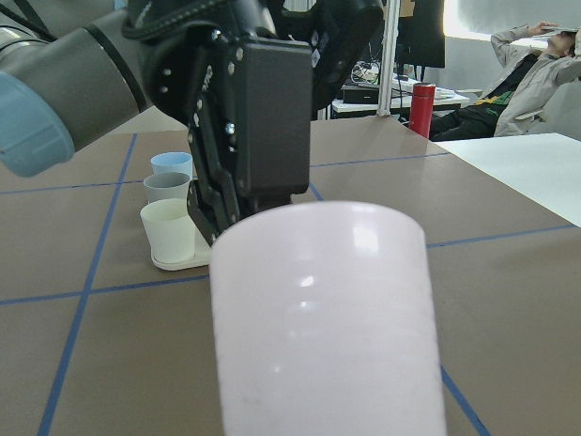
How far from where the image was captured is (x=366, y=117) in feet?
4.638

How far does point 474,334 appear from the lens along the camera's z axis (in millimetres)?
510

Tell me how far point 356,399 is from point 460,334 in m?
0.449

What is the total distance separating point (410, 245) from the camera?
132 millimetres

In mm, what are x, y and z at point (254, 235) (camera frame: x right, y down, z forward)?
(-11, 5, 128)

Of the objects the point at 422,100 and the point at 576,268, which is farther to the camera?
the point at 422,100

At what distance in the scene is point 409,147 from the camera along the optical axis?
1.138m

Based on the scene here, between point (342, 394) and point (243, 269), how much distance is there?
0.044 metres

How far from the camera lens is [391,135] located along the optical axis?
1236 mm

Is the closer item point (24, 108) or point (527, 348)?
point (24, 108)

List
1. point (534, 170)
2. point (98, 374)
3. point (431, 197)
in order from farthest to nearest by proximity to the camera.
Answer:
point (534, 170)
point (431, 197)
point (98, 374)

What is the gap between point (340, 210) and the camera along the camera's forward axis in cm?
12.4

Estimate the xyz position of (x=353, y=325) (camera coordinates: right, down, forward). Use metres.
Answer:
(0.017, 0.028, 0.115)

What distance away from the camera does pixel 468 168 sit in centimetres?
99.4

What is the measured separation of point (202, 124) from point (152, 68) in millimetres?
35

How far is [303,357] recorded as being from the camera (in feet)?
0.372

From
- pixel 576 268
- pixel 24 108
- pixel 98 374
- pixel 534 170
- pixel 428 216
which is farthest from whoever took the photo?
pixel 534 170

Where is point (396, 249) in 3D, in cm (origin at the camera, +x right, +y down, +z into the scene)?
(3.1, 0.9, 12.7)

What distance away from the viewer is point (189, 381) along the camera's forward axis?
45.3cm

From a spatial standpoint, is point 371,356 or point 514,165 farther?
point 514,165

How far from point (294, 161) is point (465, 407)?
0.356 meters

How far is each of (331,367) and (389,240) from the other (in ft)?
0.131
